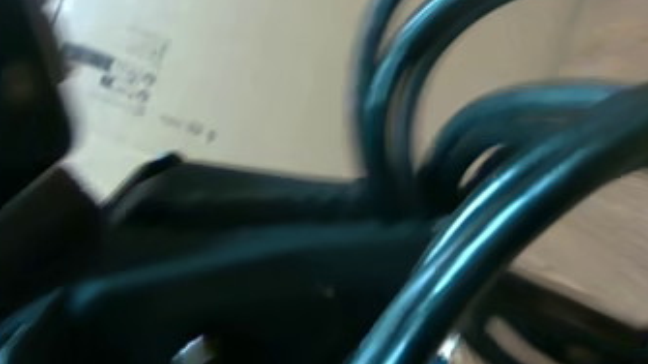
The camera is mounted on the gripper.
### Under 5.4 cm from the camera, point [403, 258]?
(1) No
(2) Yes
1

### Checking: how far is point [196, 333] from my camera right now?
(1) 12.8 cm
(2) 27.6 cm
1

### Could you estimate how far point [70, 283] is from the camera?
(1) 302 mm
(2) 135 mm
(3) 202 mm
2

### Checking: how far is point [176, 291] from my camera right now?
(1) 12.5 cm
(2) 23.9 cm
1

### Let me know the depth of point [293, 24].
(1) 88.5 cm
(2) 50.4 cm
1

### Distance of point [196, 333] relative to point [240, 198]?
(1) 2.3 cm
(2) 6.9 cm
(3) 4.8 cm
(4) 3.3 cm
4

